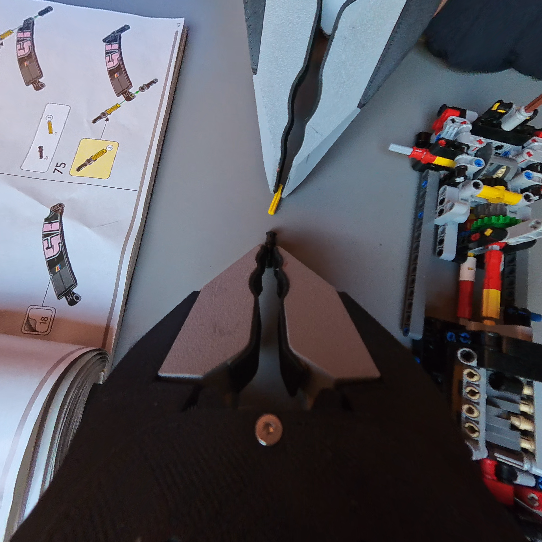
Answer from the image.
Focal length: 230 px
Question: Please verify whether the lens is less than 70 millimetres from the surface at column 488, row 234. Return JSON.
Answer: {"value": false}

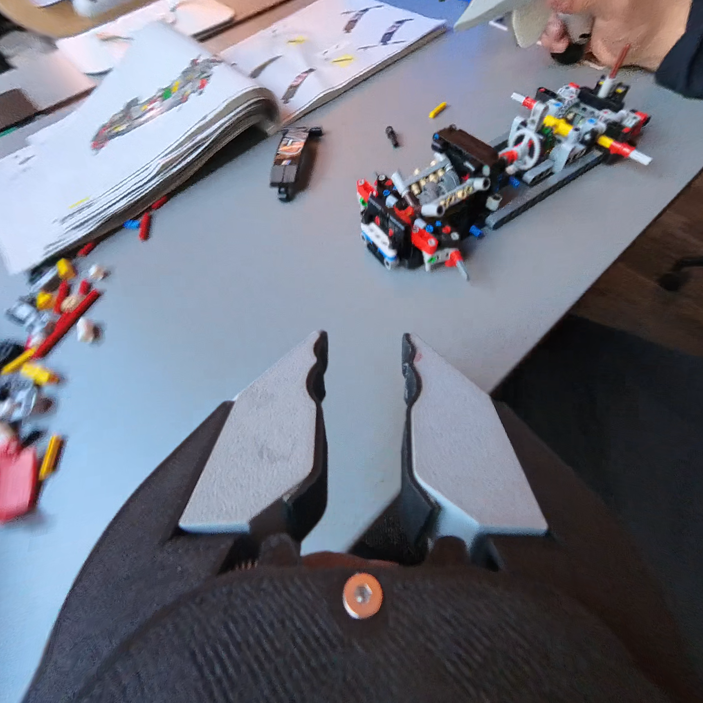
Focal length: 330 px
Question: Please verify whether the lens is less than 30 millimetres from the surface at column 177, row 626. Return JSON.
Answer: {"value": false}

